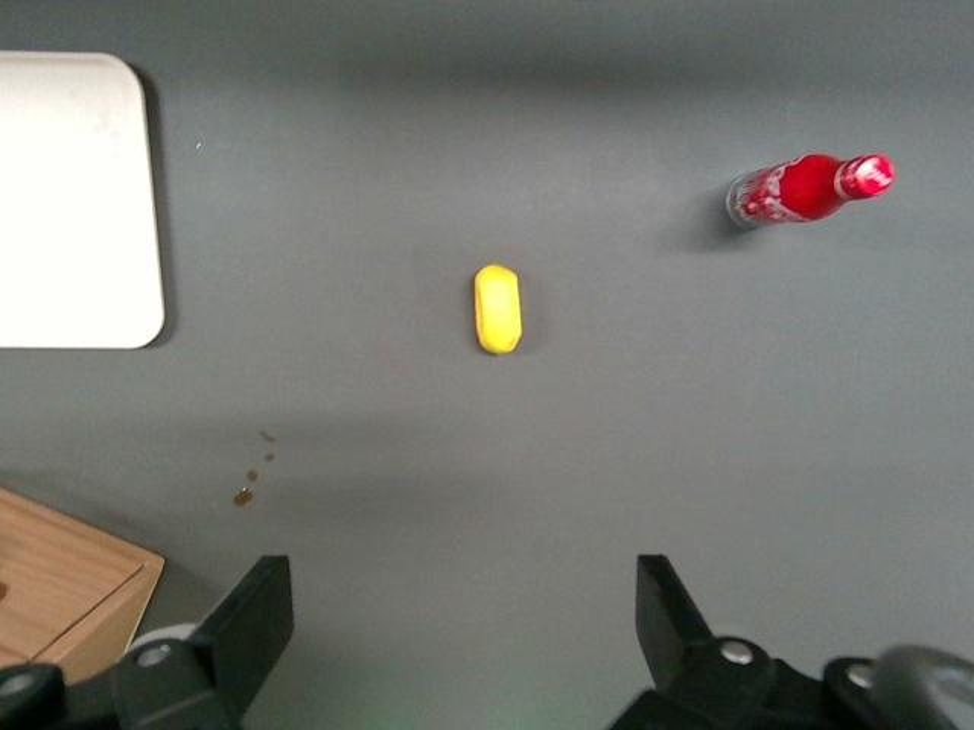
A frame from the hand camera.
> the move, not forward, that aims the claw at the bottle? Answer in meters. Answer in a sentence.
In its own frame, the gripper should go toward the bottle by 0.239m to the right and 0.148m up.
> How far ahead of your fingertips is the bottle, counting only the way the gripper faces? Answer in meters. Answer in a sentence.
The bottle lies ahead of the gripper tips, along the gripper axis, by 0.307m.
